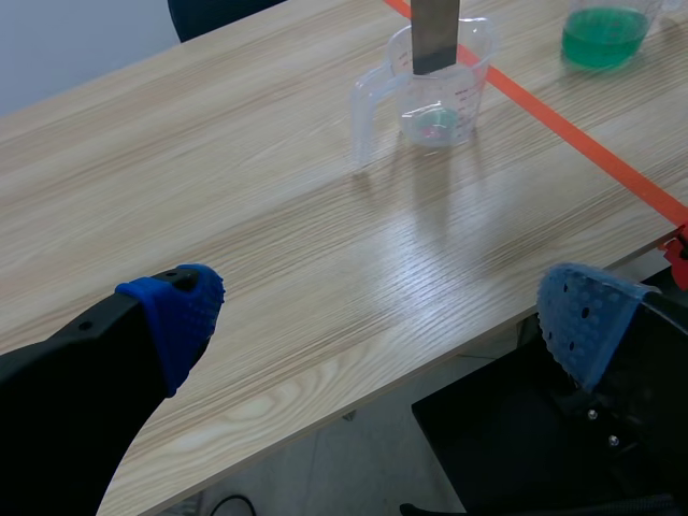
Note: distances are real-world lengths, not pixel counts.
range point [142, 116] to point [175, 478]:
43.4cm
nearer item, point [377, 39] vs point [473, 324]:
Point [473, 324]
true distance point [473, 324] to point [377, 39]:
40.6cm
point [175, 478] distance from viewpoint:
27.7cm
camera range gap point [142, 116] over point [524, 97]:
9.6cm
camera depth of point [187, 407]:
30.4cm
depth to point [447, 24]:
31.4cm
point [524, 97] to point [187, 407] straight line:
42.2cm
